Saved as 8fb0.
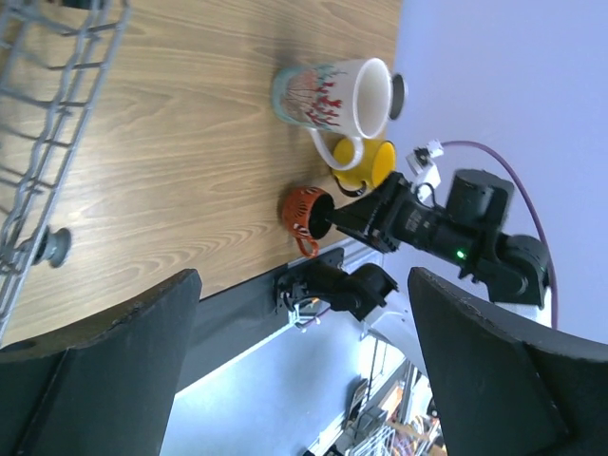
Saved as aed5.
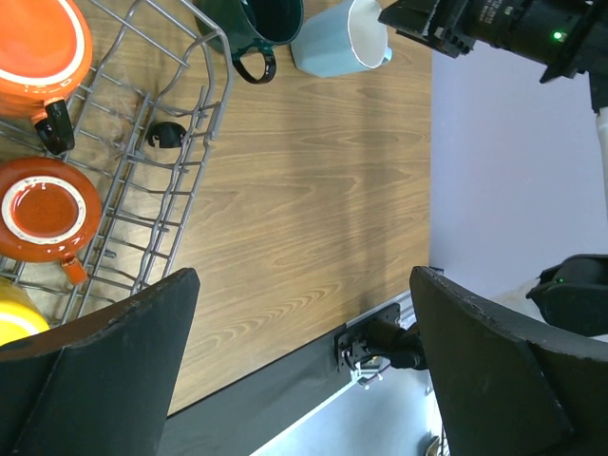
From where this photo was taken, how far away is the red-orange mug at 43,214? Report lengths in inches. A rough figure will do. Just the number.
10
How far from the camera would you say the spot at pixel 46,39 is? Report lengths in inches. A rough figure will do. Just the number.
9
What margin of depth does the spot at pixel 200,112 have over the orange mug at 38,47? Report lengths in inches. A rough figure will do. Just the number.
5
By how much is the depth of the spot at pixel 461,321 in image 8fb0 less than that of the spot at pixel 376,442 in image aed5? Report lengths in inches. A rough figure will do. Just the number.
27
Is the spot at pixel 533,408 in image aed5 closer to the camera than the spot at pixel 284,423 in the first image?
Yes.
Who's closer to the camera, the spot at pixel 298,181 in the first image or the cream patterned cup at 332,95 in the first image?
cream patterned cup at 332,95 in the first image
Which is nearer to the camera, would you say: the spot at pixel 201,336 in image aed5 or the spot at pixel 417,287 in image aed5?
spot at pixel 417,287 in image aed5
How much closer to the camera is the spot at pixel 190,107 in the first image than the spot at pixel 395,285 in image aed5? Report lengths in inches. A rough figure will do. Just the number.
14
